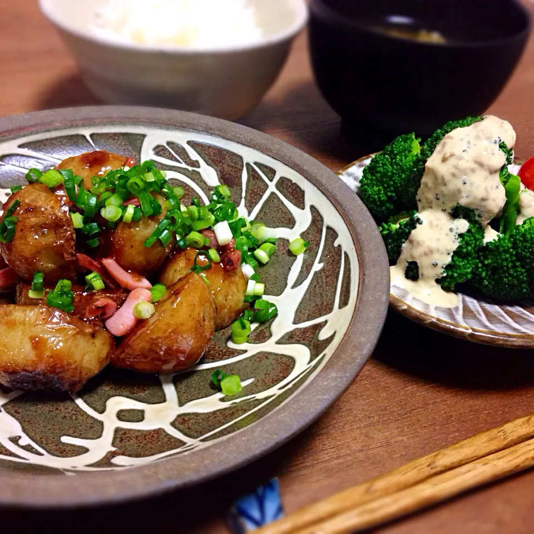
> Need depth of the broccoli floret at (390, 178) from the camera. (in centimeters) Just the number.
34.4
> Give the depth of the surface at (177, 242) relative to the camera. (in centimeters) Just the number.
30.1
> what depth is the creamy sesame dressing at
(in centimeters) Just the number.
31.9
